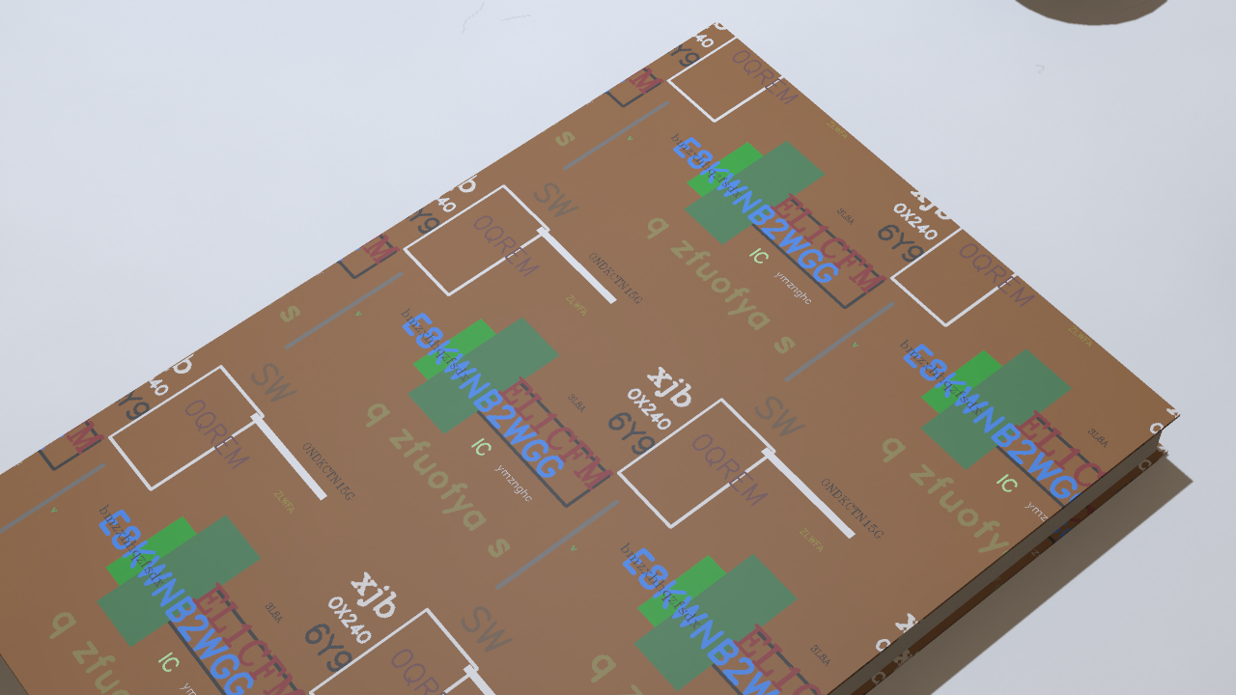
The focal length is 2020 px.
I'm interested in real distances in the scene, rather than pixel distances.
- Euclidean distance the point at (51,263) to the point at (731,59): 15.6 centimetres
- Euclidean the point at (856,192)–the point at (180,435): 14.8 centimetres
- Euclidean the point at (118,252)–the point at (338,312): 6.2 centimetres
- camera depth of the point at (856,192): 42.5 centimetres
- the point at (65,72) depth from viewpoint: 47.5 centimetres
